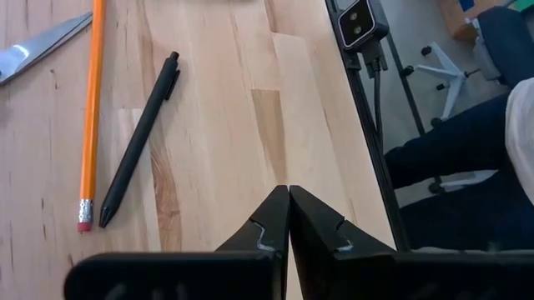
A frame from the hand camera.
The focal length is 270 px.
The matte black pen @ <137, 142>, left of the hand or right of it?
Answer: left
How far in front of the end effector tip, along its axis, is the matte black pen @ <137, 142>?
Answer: 85 mm
